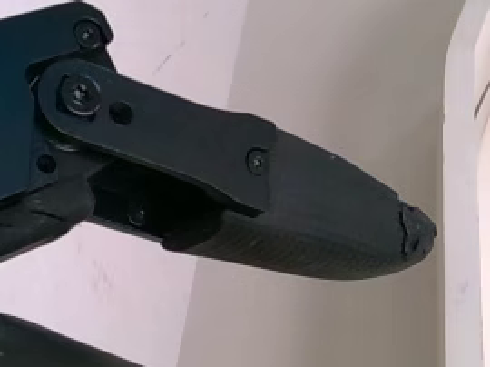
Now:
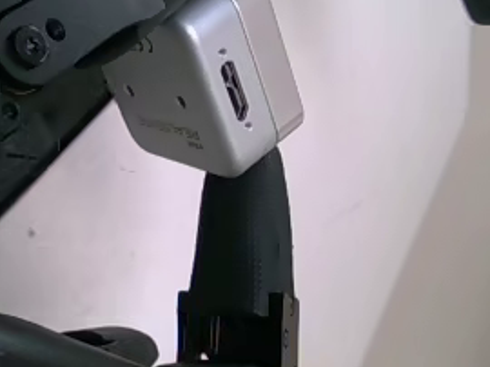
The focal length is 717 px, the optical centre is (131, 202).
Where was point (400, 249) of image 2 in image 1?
[223, 86]
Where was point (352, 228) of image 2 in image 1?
[174, 68]
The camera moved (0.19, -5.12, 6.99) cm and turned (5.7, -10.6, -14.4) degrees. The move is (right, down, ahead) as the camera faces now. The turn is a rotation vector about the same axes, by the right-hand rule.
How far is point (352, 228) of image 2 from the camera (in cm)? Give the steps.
In image 1: (174, 68)
Lens distortion: small
Corrected for the turn = (174, 68) rotated by (-5.7, 10.6, 14.4) degrees = (332, 169)
Parallax in y = 169 - 228 = -59 px
Pixels from centre = 169 - 202 = -33 px
Depth = (focal length × move down - pixels from centre × move ahead) / parallax = (717 × (-5.12) - (-33) × 6.99) / (-59) = (-3671.04 - (-230.67)) / (-59) = -3440.37 / (-59) = 58.3 cm
